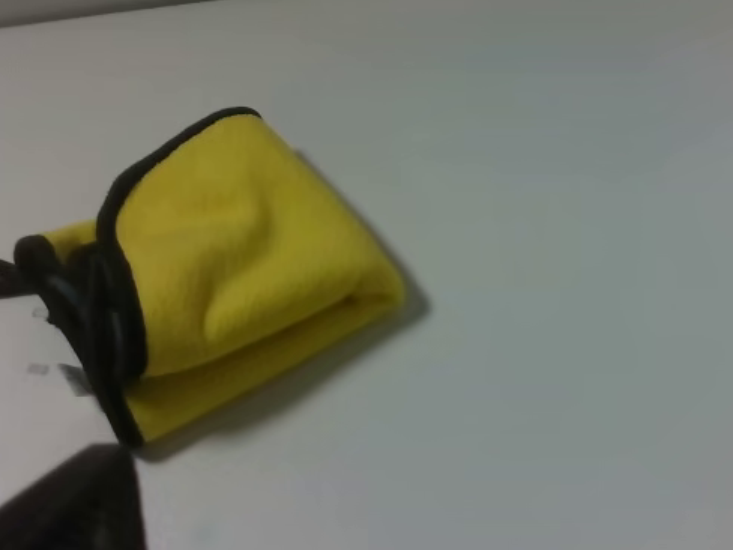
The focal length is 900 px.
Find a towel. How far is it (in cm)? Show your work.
Pixel: (232, 272)
Edges: (78, 358), (335, 191)
Size in the image = √((335 - 78)² + (358 - 191)²) = 306 px
True size ≈ 14.6 cm
Distance = focal length × true size / size in the image = 900 × 14.6 / 306 = 42.9 cm
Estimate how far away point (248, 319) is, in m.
0.398
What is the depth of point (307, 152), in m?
0.533
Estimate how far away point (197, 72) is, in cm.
58.9
